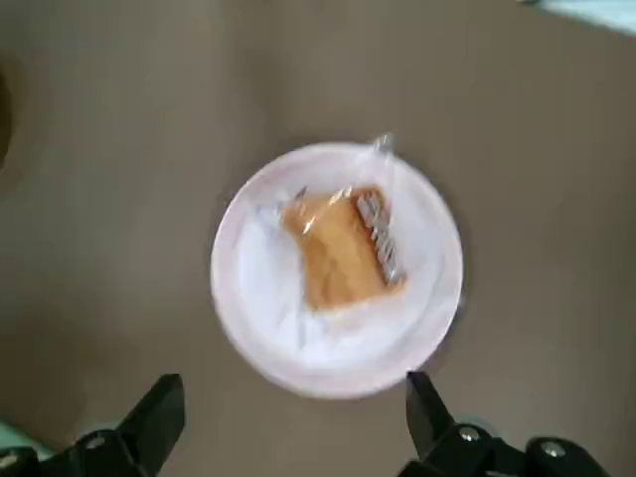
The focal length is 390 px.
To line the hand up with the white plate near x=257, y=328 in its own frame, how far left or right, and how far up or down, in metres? left 0.040 m, down 0.030 m
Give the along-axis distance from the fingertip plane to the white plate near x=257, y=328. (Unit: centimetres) around 14.0 cm
